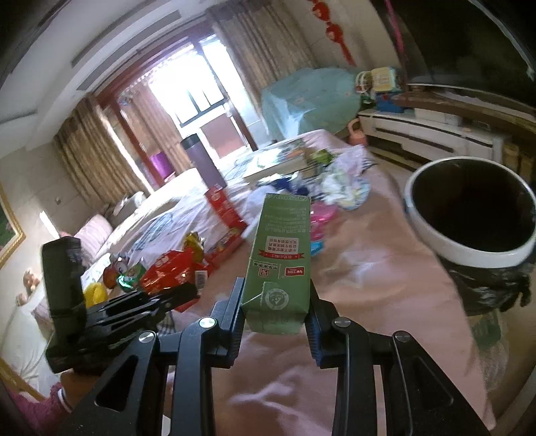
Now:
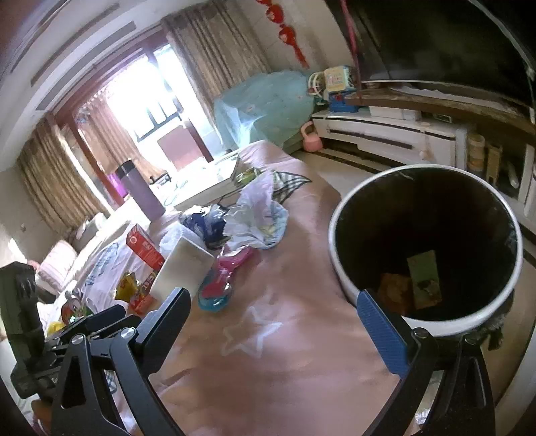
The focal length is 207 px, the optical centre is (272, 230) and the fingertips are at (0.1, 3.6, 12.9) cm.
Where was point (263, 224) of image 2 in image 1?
[352, 187]
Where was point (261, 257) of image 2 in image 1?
[346, 215]
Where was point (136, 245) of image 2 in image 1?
[217, 202]
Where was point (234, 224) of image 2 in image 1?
[329, 184]
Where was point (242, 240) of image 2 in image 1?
[337, 197]
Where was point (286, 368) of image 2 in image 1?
[385, 295]
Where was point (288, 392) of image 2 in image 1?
[388, 315]
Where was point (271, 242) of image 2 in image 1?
[358, 203]
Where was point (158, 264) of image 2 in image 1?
[237, 222]
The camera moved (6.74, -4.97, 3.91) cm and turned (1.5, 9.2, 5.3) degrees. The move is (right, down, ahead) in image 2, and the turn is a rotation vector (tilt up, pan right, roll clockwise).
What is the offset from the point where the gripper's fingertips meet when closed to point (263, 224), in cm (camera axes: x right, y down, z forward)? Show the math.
In image 1: (352, 187)
Lens distortion: too large to triangulate
Depth ≈ 21.8 cm
Right of the camera = (x − centre x) × depth / focal length = (263 − 272) × 21.8 / 207 = -0.9 cm
Down from the camera = (y − centre y) × depth / focal length = (224 − 230) × 21.8 / 207 = -0.6 cm
From the fingertips = (right, down, depth) − fingertips = (-0.9, -0.6, 21.8) − (0.1, 3.6, 12.9) = (-1.0, -4.2, 8.9) cm
Would the fingertips close on that exact spot? no
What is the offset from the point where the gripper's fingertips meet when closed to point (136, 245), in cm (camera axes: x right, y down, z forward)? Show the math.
In image 1: (217, 202)
Lens distortion: too large to triangulate
Depth ≈ 27.3 cm
Right of the camera ≈ -21.3 cm
Down from the camera ≈ 2.4 cm
From the fingertips = (right, down, depth) − fingertips = (-21.3, 2.4, 27.3) − (0.1, 3.6, 12.9) = (-21.4, -1.2, 14.4) cm
Would the fingertips close on that exact spot? no
